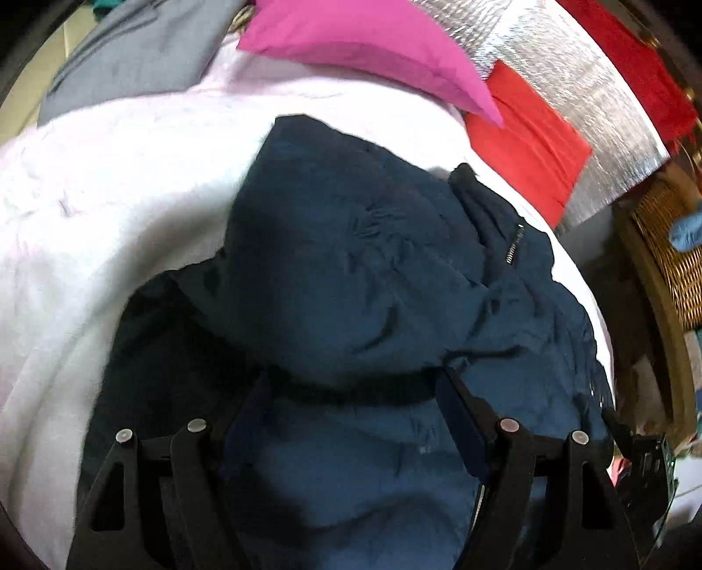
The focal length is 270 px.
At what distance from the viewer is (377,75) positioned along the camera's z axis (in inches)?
11.16

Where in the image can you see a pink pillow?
(364, 48)

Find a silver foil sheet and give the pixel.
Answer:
[571, 101]

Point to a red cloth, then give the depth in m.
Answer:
(527, 145), 0.481 m

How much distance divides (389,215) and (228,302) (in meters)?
0.117

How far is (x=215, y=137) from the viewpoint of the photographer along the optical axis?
0.579 feet

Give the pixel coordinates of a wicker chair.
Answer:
(667, 254)

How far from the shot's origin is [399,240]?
17.0 centimetres

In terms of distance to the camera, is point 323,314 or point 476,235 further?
point 476,235

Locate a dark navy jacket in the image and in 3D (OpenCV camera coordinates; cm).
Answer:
[351, 263], at (0.1, -1.9, 14.3)

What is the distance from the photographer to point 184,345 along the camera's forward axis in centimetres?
10.7

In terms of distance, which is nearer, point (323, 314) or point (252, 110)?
point (323, 314)

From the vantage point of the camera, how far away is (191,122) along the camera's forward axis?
0.567 feet

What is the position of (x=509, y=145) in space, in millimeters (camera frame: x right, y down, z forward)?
(376, -366, 477)

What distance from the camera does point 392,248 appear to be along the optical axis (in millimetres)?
164

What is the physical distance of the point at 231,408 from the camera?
8.3 centimetres

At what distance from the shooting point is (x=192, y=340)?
108 mm

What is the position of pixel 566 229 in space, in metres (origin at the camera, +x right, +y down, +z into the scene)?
(0.800, -0.261, 0.732)

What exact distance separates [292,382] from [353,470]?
0.051 m

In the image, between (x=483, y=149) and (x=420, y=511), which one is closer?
(x=420, y=511)

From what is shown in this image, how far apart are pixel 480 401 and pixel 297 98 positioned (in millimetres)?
366

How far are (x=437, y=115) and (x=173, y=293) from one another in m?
0.412

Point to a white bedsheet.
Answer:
[110,197]
